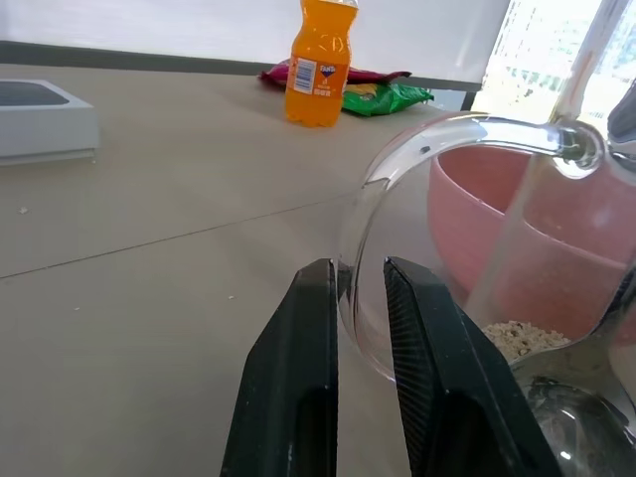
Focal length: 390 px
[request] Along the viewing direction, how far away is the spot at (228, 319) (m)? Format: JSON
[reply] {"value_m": 0.150}
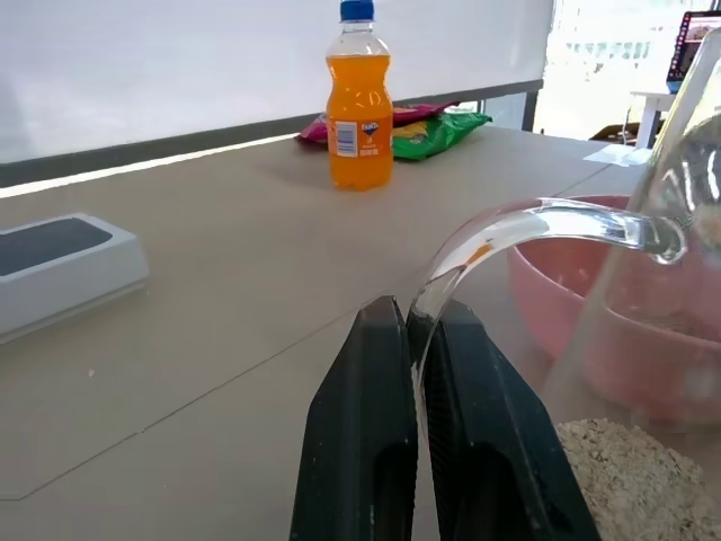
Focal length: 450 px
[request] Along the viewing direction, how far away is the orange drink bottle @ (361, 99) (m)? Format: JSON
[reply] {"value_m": 0.404}
